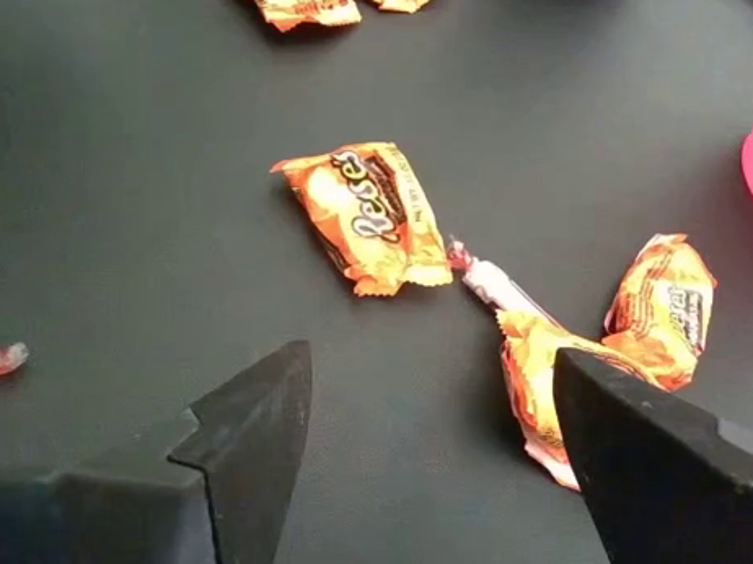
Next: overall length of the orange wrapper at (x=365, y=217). 0.062 m.
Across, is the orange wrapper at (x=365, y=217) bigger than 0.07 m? No.
